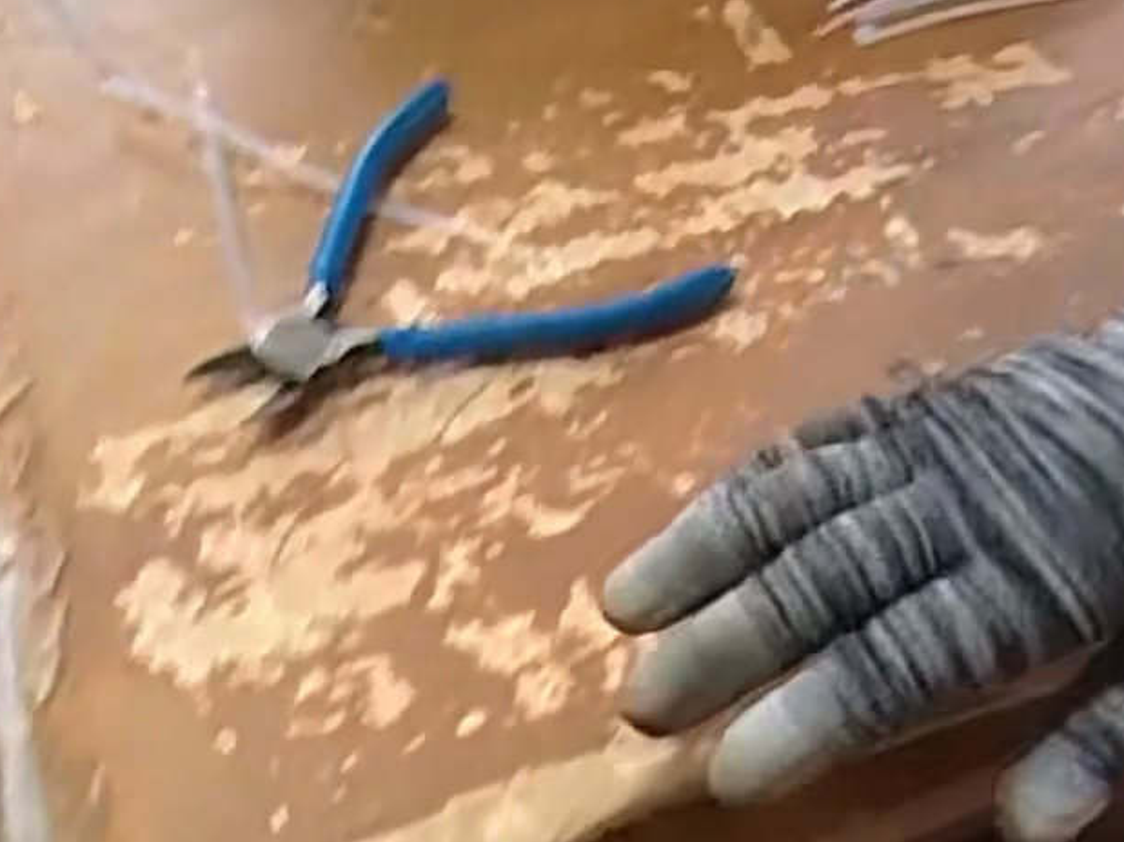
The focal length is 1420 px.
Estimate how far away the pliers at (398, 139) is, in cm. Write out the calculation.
Edge pixels: (193, 377), (736, 272)
Actual size parallel to the image plane ~ 16.8 cm
Apparent size = sqrt((736 - 193)**2 + (377 - 272)**2) = 553 px
Depth = focal length * actual size / apparent size = 1420 * 16.8 / 553 = 43.1 cm
